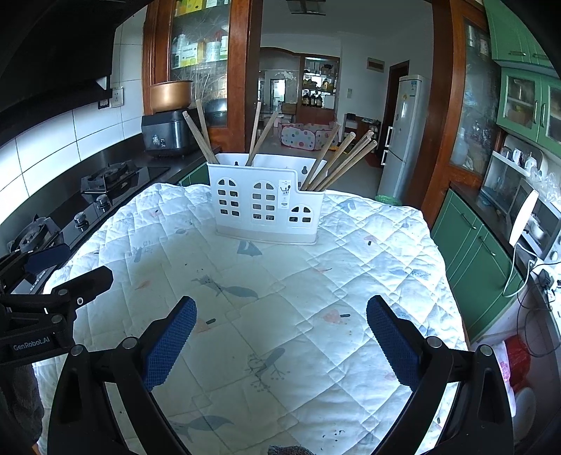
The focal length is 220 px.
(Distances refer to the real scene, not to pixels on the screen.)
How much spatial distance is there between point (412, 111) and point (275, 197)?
1.832 m

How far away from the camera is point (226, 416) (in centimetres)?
16.3

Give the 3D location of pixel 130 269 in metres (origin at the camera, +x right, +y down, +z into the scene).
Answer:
(-0.263, 0.056, 0.315)

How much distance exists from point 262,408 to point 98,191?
86.7cm

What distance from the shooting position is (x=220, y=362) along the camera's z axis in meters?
0.214

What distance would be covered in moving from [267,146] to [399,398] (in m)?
4.032

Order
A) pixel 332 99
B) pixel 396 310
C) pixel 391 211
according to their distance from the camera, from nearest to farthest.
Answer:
pixel 396 310, pixel 391 211, pixel 332 99

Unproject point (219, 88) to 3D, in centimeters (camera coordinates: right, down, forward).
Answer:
(-32.1, -80.4, 92.4)

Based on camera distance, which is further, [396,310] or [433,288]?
[433,288]

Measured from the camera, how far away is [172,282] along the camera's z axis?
0.305m

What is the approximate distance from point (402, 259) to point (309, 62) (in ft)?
16.489

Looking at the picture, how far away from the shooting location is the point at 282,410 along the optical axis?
6.82 inches

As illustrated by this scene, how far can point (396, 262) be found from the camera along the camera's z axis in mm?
360

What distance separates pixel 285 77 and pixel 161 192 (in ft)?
15.935

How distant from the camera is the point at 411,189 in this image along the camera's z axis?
1265 millimetres

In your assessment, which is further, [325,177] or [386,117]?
[386,117]

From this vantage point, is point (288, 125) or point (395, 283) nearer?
point (395, 283)

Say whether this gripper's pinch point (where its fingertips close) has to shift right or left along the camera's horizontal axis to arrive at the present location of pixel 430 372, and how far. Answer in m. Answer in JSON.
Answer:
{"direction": "right", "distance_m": 0.050}

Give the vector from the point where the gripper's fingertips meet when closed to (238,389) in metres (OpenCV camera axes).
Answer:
(-0.046, 0.128, 0.062)

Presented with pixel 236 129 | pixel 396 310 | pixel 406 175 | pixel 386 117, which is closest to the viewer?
pixel 396 310

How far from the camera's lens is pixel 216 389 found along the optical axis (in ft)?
0.612

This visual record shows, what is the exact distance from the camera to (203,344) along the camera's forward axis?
230 millimetres

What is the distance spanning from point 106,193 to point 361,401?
91.7 centimetres

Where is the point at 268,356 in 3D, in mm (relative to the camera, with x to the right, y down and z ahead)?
(-13, 138, 226)

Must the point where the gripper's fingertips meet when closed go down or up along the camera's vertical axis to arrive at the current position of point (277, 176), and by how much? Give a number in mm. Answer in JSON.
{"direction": "up", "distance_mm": 129}

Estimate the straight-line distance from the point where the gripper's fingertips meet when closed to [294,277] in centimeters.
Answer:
20.3

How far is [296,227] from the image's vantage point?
37.4 centimetres
